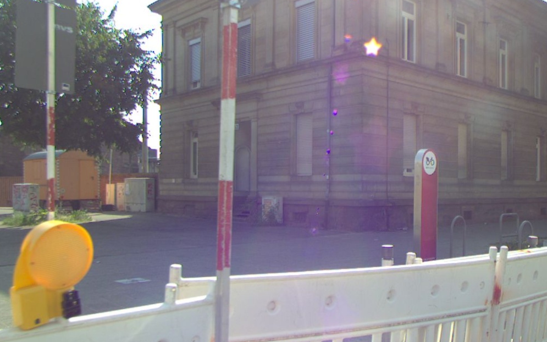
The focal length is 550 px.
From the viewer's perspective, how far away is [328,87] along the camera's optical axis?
17.9m

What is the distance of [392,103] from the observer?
17770 mm

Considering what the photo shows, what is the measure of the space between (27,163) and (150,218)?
9.44 m

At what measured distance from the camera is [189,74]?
25.2 metres

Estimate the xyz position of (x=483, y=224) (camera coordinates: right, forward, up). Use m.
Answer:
(7.79, 19.66, -1.92)

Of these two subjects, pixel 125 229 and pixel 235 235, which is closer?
pixel 235 235

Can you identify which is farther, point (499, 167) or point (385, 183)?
point (499, 167)

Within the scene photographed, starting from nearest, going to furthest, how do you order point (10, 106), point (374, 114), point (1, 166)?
point (374, 114), point (10, 106), point (1, 166)

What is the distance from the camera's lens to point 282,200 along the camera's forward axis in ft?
63.6

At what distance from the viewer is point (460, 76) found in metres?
20.0

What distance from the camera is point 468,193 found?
20.7m

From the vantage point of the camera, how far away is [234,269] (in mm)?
9072

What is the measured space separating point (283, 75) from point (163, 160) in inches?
360

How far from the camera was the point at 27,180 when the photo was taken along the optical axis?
2864cm

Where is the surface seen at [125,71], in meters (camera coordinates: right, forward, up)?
(-5.73, 21.89, 3.73)

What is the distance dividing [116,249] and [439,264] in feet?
23.4

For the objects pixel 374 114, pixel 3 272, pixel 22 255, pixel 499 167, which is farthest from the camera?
pixel 499 167

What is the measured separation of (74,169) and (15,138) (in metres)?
6.47

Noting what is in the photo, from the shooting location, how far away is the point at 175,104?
25.6 m

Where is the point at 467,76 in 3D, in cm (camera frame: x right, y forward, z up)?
(738, 2036, 345)

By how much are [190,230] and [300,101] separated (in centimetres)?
557

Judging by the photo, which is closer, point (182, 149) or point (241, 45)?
point (241, 45)

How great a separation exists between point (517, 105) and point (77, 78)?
17.9 m
